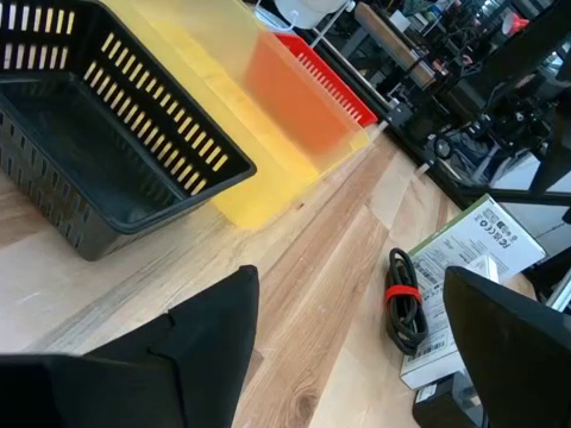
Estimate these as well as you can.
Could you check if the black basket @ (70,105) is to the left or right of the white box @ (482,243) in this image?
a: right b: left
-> b
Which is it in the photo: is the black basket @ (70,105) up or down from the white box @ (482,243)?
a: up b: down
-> a
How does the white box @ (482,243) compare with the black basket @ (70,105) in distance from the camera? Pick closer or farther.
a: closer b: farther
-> b
